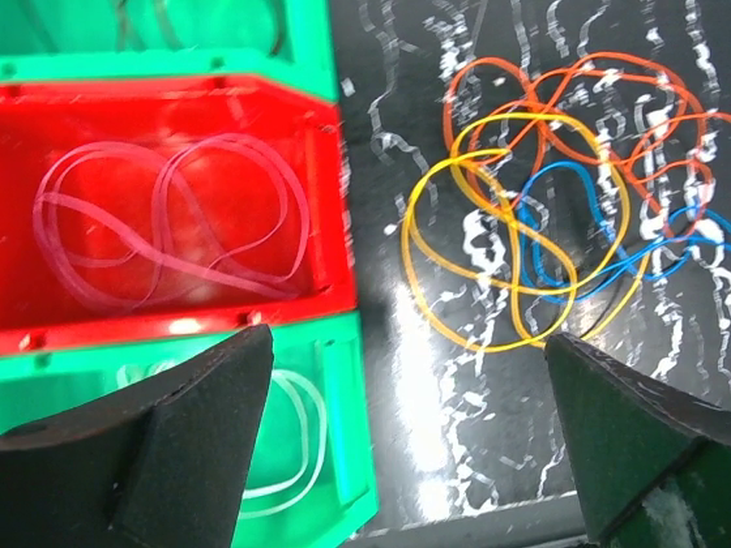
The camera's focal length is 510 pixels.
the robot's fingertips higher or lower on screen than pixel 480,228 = Lower.
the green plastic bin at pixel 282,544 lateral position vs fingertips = 3 inches to the left.
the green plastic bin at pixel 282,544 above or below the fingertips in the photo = Below.
